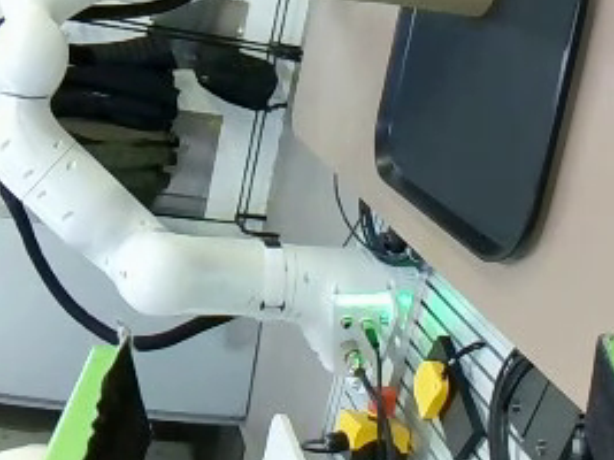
Comparing the spot at (362,93) and the spot at (433,42), the more distant object is the spot at (362,93).
Of the two, the spot at (242,330) and the spot at (596,219), the farther is the spot at (242,330).
From the look of it, the spot at (152,67) is 406 centimeters from the camera.
The picture puts the spot at (72,376) at a depth of 445 centimeters.
The camera is separated from the spot at (277,111) by 461 centimeters.
